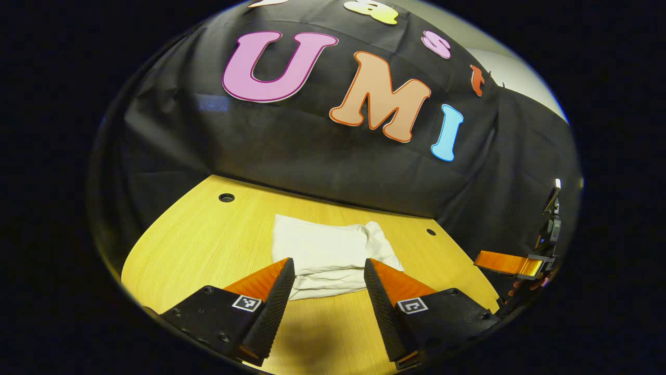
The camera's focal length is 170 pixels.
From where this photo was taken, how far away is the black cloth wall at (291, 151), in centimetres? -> 48.1 cm
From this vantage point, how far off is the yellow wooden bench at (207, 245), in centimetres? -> 27.3 cm
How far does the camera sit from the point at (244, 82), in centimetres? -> 31.5 cm
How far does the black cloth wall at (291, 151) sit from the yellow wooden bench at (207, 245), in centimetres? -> 37.6 cm
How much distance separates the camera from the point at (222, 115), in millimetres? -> 364 mm
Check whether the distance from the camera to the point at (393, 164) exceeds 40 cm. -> Yes
